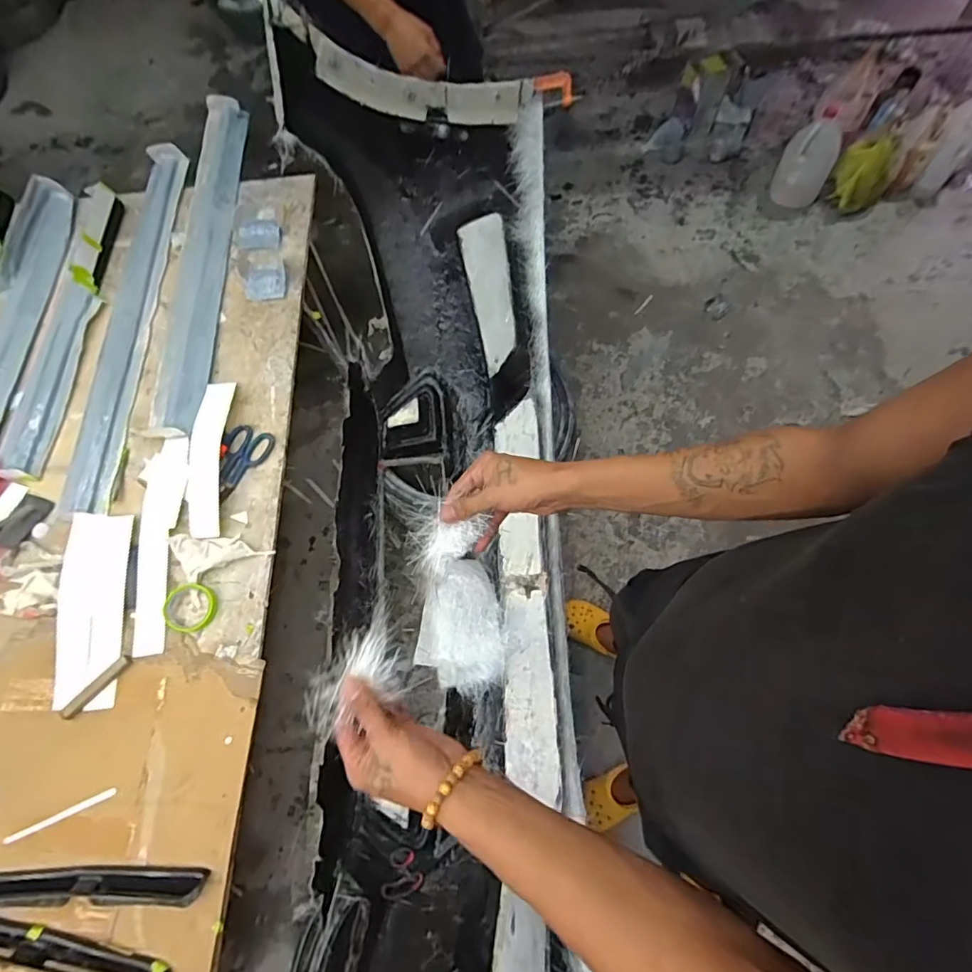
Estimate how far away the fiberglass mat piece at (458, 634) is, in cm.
115.2
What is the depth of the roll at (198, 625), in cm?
97.4
